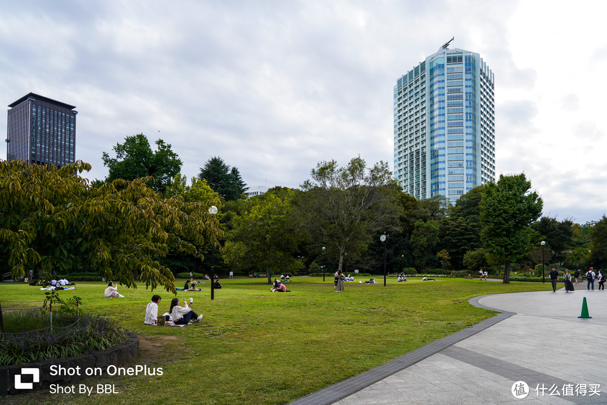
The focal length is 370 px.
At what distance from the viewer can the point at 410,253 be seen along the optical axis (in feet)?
211

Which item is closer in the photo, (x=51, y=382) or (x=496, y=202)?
(x=51, y=382)

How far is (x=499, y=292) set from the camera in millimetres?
24953

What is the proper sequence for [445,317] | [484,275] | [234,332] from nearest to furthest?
[234,332] < [445,317] < [484,275]

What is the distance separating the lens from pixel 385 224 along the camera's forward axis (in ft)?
137

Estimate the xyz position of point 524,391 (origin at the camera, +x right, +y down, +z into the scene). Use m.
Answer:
(3.20, 2.72, 5.36)

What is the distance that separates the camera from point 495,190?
38562 millimetres

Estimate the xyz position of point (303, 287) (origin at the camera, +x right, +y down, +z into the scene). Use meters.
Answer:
(-0.02, 7.01, 30.53)

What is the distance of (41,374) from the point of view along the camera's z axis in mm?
5402

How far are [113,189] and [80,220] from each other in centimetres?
109

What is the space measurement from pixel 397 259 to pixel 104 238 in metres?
61.9

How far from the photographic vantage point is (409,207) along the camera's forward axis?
6919cm

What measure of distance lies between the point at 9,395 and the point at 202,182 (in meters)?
42.9

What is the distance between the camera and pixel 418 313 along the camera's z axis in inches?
565

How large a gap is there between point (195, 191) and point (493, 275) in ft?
144

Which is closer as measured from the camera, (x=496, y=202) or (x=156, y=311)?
(x=156, y=311)

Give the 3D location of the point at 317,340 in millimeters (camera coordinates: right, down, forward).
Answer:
(333, 3326, 8977)

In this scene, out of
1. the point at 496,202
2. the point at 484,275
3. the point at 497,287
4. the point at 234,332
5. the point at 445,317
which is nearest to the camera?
the point at 234,332

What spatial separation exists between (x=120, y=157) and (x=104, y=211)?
41.8 metres

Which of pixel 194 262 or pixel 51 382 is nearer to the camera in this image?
pixel 51 382

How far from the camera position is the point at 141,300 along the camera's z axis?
727 inches

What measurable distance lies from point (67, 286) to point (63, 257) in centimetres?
2390

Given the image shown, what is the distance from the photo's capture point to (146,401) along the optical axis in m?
4.90
